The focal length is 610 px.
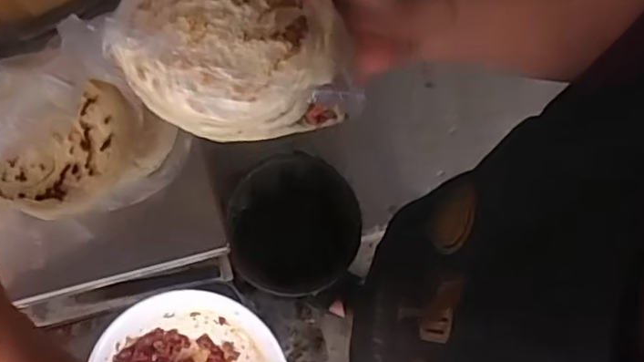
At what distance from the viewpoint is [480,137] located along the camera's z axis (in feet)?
4.767

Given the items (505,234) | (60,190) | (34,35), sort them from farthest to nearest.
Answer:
(34,35) > (60,190) > (505,234)

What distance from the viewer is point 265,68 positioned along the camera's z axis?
32.6cm

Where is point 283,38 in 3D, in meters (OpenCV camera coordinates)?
(-0.021, -0.077, 0.331)

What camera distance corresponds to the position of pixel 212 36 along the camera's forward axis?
1.072ft

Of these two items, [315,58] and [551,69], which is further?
[551,69]

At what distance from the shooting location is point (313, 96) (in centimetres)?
34.1

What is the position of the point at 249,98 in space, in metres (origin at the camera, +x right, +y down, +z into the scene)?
(-0.040, -0.044, 0.328)

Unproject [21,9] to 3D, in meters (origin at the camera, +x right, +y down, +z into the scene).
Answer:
(-0.236, -0.135, 0.458)

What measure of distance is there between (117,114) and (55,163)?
58mm

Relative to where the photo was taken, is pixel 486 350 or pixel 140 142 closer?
pixel 486 350

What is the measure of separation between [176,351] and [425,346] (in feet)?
1.302

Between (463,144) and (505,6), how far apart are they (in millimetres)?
1044

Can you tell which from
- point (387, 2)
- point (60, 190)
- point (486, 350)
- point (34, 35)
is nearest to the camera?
point (486, 350)

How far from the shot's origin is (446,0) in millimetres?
409

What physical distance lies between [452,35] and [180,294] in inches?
16.13

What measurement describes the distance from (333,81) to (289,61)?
0.031 m

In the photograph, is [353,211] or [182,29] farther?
[353,211]

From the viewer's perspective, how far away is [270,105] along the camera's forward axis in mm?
332

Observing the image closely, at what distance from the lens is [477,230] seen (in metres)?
0.383

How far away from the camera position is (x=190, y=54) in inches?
12.84

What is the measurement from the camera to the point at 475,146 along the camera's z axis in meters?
1.455

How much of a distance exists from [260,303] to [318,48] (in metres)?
0.839
